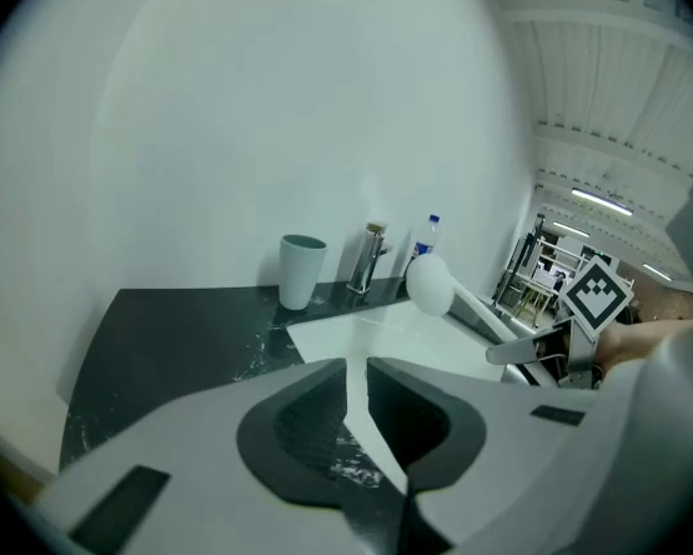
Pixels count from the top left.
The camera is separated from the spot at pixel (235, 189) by 12.2 inches.
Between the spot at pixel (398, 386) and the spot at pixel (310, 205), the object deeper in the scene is the spot at pixel (310, 205).
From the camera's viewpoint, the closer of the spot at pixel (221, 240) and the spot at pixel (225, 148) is the spot at pixel (225, 148).
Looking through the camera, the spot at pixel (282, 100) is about 10.3 inches away.
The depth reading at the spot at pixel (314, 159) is 14.3 inches.
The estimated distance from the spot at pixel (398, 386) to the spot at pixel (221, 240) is 15.8 inches.
